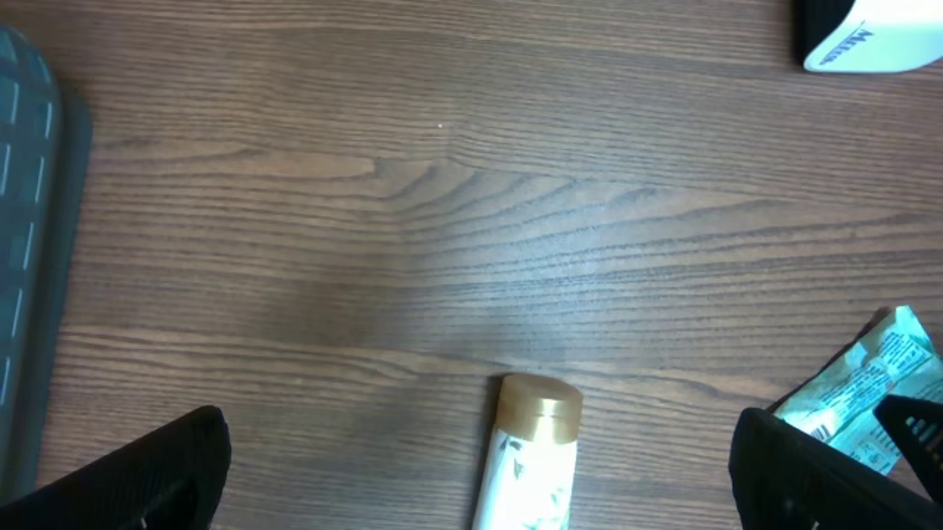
[INFO] remaining stroke from the fingertips to the gold cap: 130mm.
